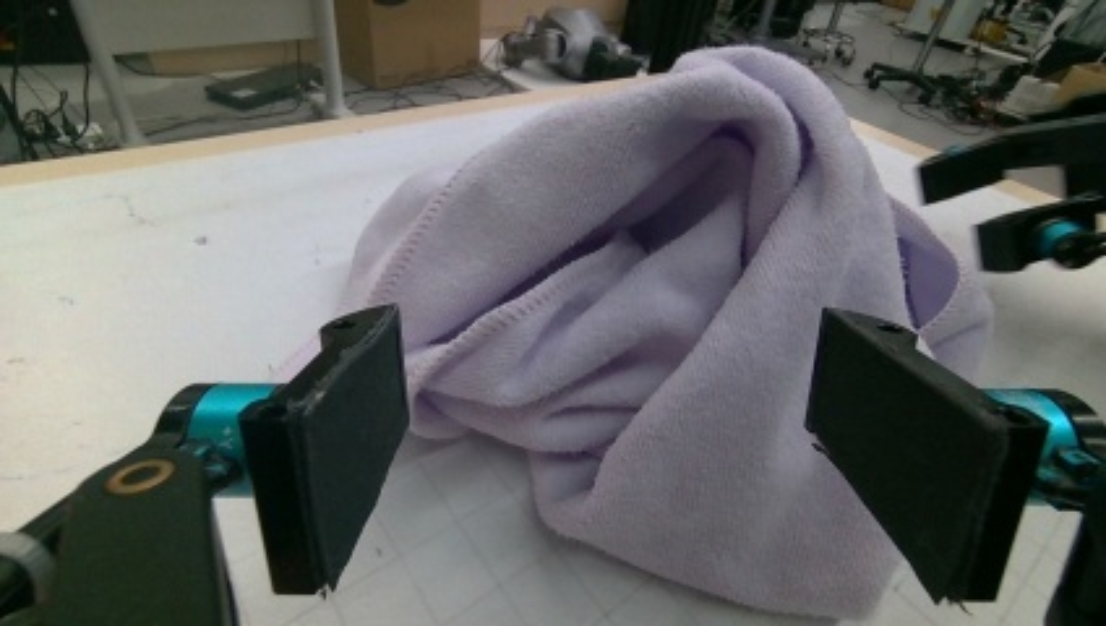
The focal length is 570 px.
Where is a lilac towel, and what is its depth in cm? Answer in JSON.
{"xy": [611, 267], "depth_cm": 16.2}
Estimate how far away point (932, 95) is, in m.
3.08
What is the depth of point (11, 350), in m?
0.20
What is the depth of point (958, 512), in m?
0.07
